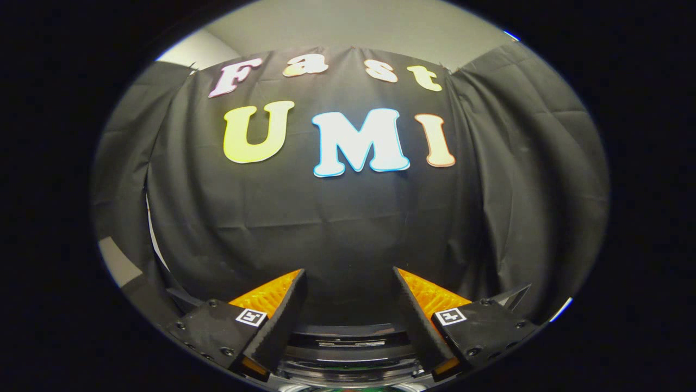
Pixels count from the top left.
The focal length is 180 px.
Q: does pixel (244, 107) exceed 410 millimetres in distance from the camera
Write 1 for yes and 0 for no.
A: 1
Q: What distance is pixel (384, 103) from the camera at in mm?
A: 653
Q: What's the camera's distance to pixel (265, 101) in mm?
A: 608
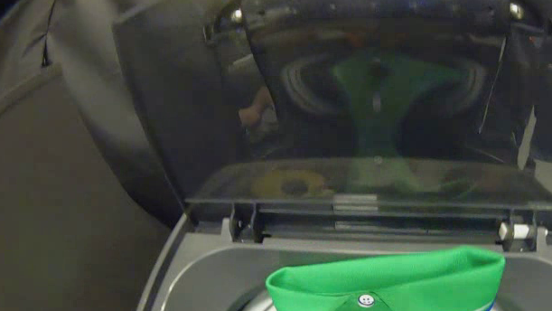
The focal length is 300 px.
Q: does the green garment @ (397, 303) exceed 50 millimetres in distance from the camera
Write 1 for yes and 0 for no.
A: 1
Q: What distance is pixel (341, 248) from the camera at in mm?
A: 206
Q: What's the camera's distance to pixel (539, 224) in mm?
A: 168
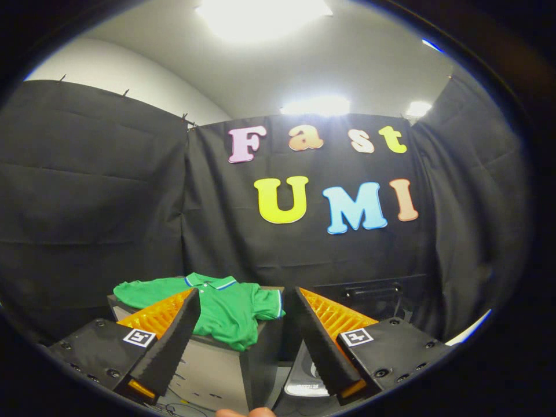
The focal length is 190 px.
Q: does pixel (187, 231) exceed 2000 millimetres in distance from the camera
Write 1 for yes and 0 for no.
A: 0
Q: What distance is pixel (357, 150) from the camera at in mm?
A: 1129
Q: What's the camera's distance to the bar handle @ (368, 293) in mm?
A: 435
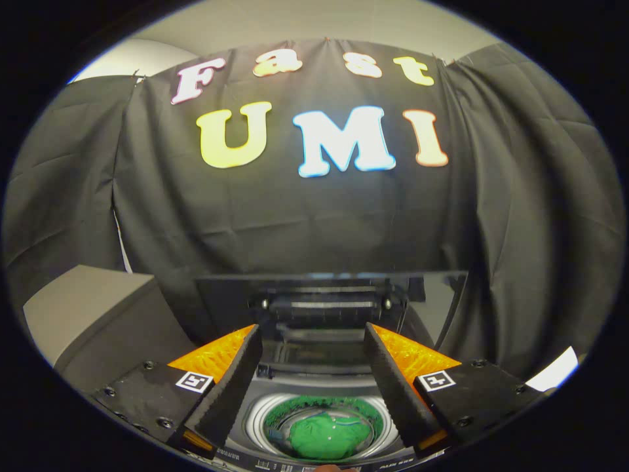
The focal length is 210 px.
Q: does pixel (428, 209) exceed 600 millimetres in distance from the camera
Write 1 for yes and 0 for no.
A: 1
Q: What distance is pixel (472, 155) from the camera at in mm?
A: 650
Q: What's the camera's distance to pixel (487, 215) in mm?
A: 605
